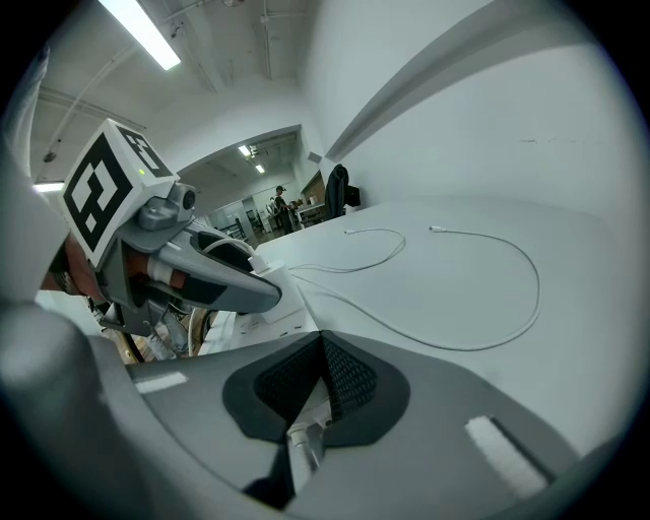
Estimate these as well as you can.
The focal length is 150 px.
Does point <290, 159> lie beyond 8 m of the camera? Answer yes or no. No
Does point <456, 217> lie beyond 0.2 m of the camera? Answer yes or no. Yes
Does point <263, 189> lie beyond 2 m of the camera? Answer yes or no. Yes
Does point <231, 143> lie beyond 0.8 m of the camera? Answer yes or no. Yes
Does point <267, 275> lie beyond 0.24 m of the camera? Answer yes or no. No
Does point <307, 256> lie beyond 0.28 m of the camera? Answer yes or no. Yes
